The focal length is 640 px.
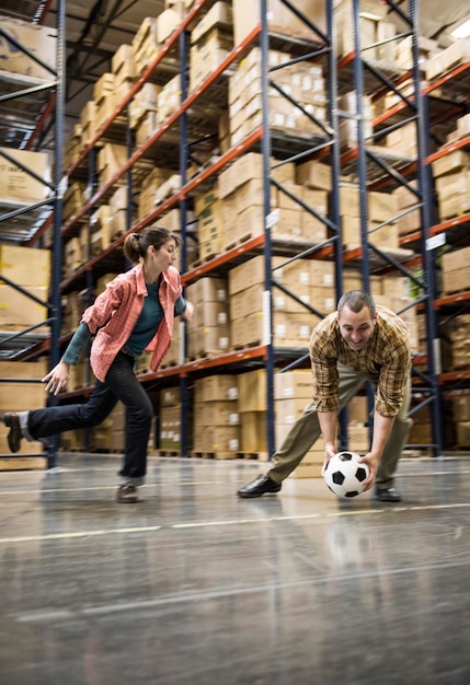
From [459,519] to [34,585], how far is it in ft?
6.40

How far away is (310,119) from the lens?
7379mm

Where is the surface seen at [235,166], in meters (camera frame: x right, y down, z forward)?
(0.00, -2.06, 7.47)

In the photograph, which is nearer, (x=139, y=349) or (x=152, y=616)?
(x=152, y=616)

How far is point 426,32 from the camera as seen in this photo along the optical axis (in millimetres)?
14602

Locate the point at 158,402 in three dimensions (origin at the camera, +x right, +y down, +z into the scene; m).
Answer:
(-1.37, 1.07, 11.41)

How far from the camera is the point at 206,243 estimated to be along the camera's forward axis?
8539 millimetres

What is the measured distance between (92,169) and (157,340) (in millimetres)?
9508

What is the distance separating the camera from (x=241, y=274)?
751 centimetres

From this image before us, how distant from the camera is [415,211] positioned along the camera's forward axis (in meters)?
9.59

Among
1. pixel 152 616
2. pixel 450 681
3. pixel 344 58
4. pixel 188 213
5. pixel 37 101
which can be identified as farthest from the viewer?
pixel 188 213

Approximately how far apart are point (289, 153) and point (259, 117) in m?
0.85

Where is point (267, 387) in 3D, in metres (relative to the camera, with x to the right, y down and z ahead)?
(0.34, 0.47, 6.59)

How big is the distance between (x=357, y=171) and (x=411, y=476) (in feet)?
13.9

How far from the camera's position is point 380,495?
3645 mm

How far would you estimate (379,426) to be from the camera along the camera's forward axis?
3.11m

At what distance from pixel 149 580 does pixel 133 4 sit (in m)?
14.8

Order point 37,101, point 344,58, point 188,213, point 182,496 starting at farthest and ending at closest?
1. point 188,213
2. point 344,58
3. point 37,101
4. point 182,496

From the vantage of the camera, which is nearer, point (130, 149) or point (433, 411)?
point (433, 411)

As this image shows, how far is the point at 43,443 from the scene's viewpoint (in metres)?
6.35

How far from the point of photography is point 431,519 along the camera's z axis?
9.53ft

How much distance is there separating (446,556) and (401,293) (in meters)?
6.55

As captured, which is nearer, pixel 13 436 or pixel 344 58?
pixel 13 436
